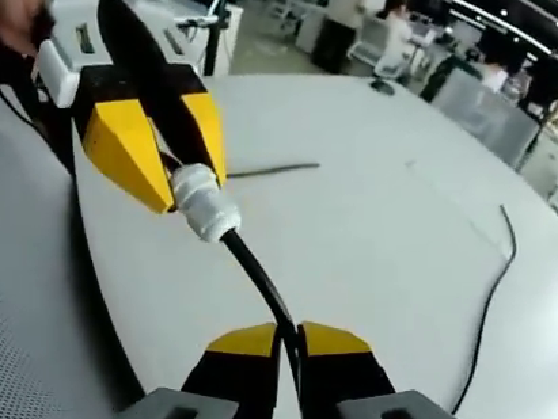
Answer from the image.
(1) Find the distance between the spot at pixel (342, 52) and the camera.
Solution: The camera is 294.9cm from the spot at pixel (342, 52).
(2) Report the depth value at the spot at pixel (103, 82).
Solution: It's about 9.0cm away.
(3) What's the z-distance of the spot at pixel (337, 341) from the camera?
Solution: 9.0cm from the camera.
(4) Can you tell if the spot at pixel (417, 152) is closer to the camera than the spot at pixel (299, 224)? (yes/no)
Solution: no
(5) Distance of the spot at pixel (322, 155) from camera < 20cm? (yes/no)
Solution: no
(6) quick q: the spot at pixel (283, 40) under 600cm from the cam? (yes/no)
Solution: yes
